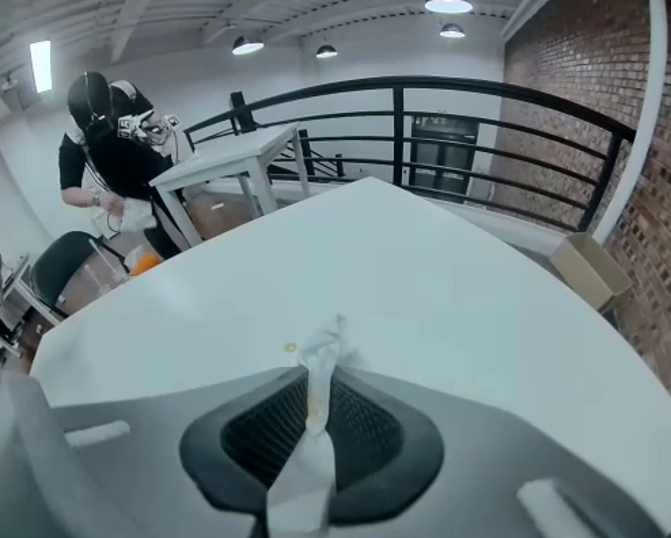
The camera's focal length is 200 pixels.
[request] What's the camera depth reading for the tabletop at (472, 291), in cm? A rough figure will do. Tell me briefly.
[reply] It's 14 cm away.
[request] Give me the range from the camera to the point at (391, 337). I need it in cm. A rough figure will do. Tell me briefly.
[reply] Depth: 12 cm.
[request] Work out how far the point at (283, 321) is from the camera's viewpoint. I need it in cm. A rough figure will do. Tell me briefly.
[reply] Maybe 14 cm.
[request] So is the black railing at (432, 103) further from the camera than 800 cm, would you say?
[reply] nope
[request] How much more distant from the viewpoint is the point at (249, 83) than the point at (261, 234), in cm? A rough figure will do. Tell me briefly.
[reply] The gap is 319 cm.
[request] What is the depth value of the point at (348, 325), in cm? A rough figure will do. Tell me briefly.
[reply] Around 13 cm.
